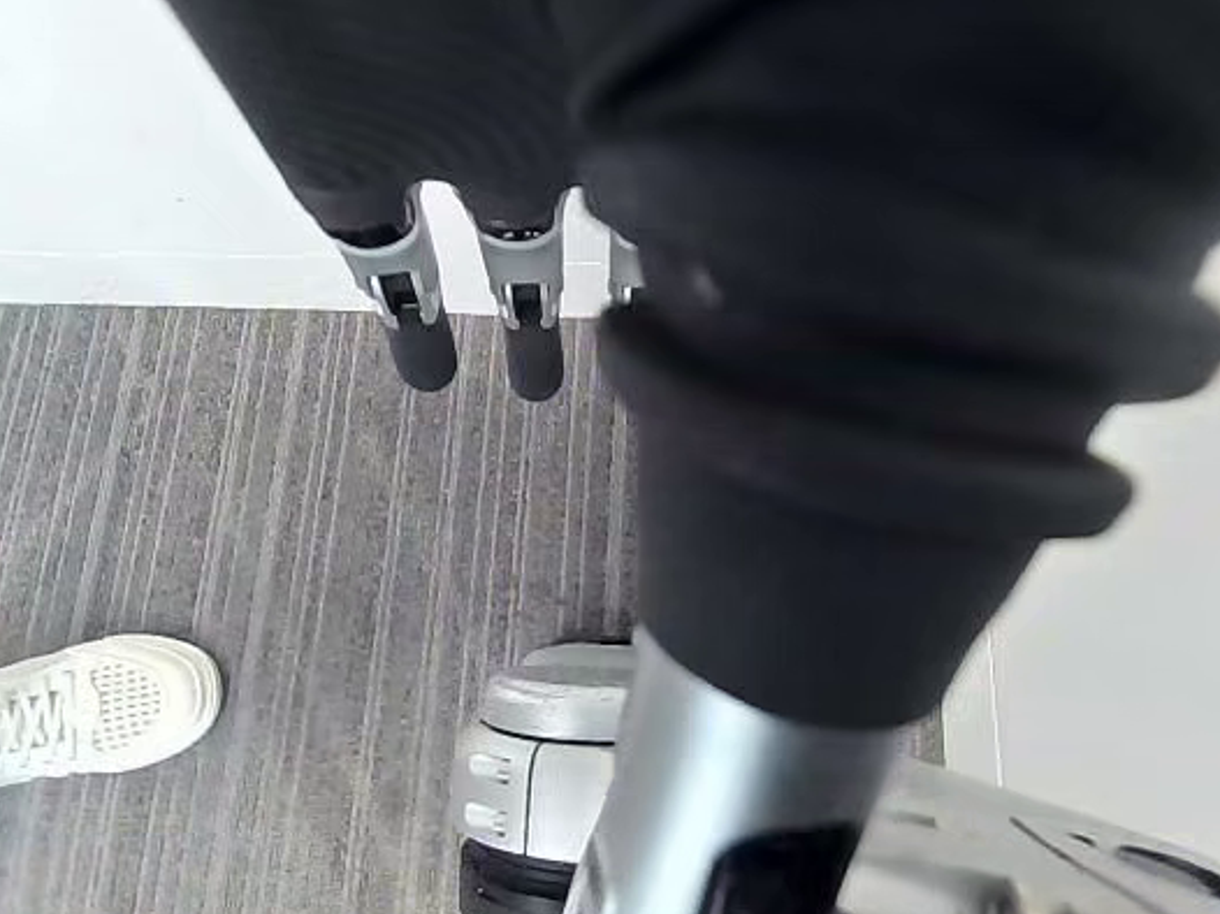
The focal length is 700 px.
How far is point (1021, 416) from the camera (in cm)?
6.6
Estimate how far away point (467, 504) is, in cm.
61.8
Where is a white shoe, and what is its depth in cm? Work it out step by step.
Location: (114, 704)
Edges: (52, 655), (70, 774)
Apparent size = √((70 − 52)² + (774 − 655)²) = 120 px
True size ≈ 9.2 cm
Depth = focal length × true size / apparent size = 700 × 9.2 / 120 = 53.7 cm
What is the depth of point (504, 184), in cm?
9.5
